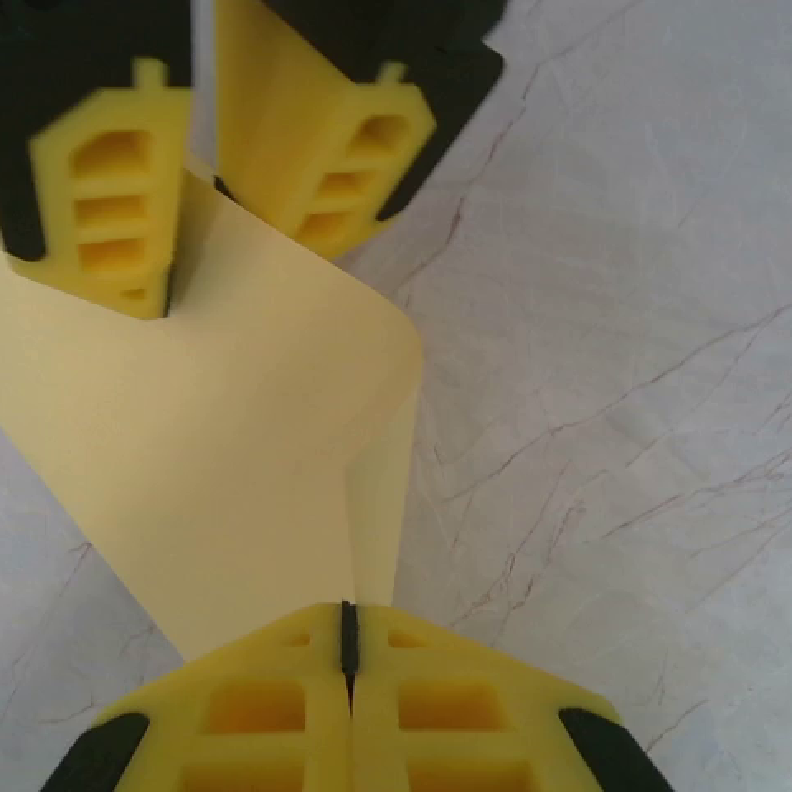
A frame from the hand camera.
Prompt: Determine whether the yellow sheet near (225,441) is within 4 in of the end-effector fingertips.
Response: Yes.

